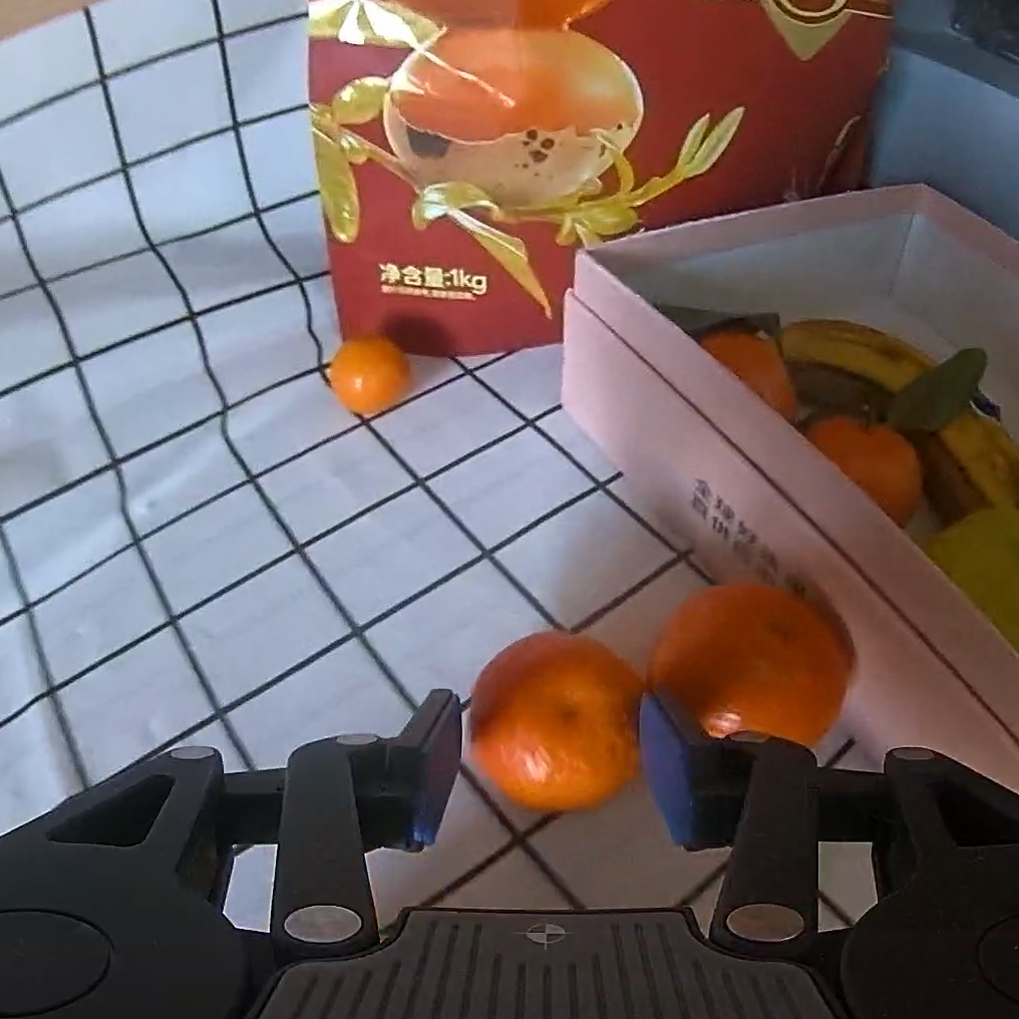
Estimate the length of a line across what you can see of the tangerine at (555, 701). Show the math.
Physical span ~ 4.1 cm
Edge pixels: (551, 810), (558, 632)
Span in pixels = sqrt((558 - 551)**2 + (810 - 632)**2) = 178 px
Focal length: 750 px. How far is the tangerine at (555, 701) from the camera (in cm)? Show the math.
Distance = focal length * physical span / span in pixels = 750 * 4.1 / 178 = 17.3 cm
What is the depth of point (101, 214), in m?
0.23
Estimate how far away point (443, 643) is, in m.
0.21
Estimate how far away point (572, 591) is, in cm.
22.3
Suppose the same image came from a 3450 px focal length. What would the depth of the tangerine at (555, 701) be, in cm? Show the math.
Distance = focal length * physical span / span in pixels = 3450 * 4.1 / 178 = 79.5 cm
